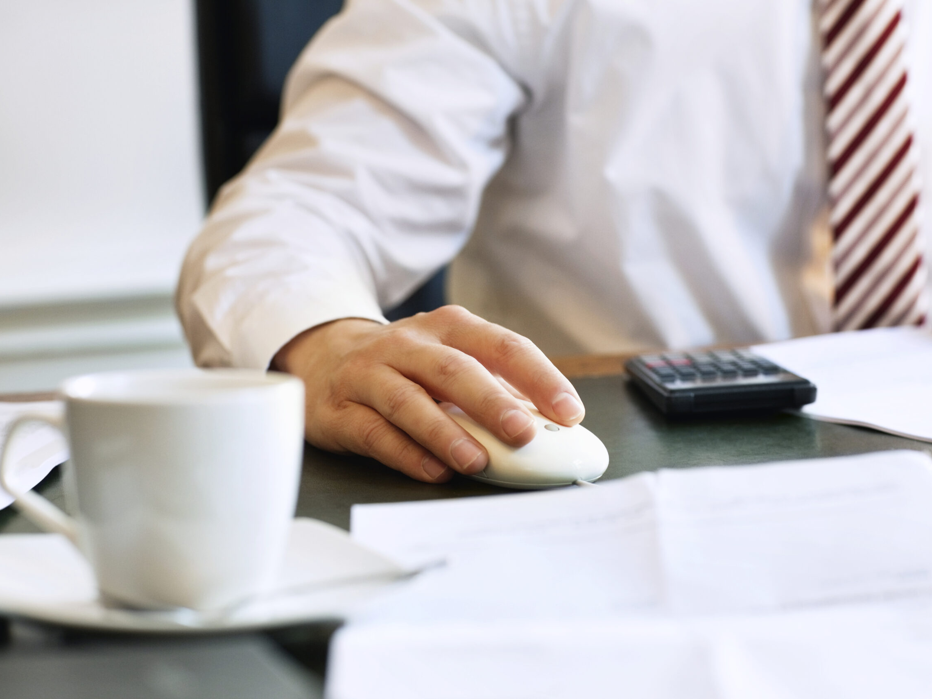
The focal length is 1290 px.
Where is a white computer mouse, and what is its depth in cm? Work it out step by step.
Position in the image: (537, 454)
Edge pixels: (441, 406), (607, 462)
Size in the image = √((607 - 441)² + (462 - 406)²) = 175 px
Real size ≈ 9.4 cm
Depth = focal length · real size / size in the image = 1290 · 9.4 / 175 = 69.3 cm
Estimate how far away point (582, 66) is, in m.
1.22
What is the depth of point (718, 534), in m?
0.58
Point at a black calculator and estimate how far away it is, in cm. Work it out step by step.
Position in the image: (718, 383)
Edge pixels: (630, 376), (816, 391)
Size in the image = √((816 - 630)² + (391 - 376)²) = 187 px
Real size ≈ 12.1 cm
Depth = focal length · real size / size in the image = 1290 · 12.1 / 187 = 83.5 cm
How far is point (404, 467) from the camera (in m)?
0.72
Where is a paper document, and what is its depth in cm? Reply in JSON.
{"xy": [687, 545], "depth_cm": 57.5}
